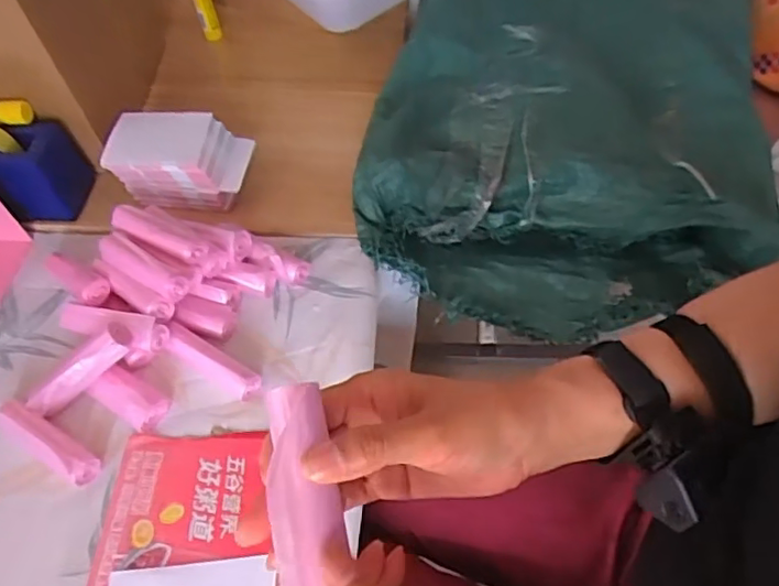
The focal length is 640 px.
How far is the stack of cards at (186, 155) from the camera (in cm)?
76.7
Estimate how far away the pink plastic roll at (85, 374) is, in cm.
60.9
